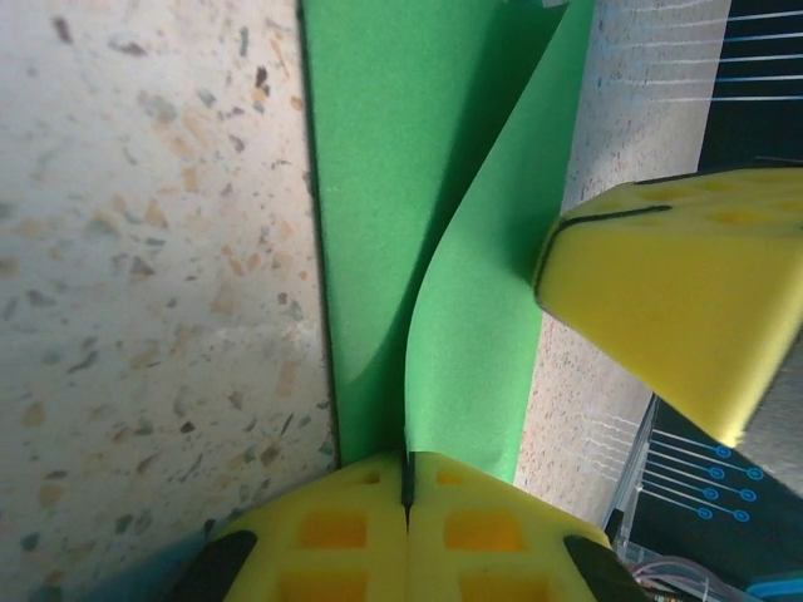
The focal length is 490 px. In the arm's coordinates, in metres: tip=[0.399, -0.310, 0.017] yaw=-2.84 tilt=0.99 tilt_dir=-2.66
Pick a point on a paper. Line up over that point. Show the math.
Paper: at (377, 188)
Where the gripper would land: (379, 466)
Error right in the image ≈ -0.003 m
Error up in the image ≈ 0.054 m
Image right, in the arm's axes = (cos(yaw), sin(yaw)) = (cos(-2.84), sin(-2.84)) = (-0.955, -0.297)
Image up, in the arm's axes = (-sin(yaw), cos(yaw)) = (0.297, -0.955)
Move = error right × image right + error up × image up = -0.003 × (-0.955, -0.297) + 0.054 × (0.297, -0.955) = (0.019, -0.051) m
Goal = tip + move = (0.399, -0.310) + (0.019, -0.051) = (0.418, -0.361) m
Distance to move = √(0.019² + (-0.051)²) = 0.054 m
Lined up to begin with (within 0.02 m)? 0.054 ≥ 0.02, so no
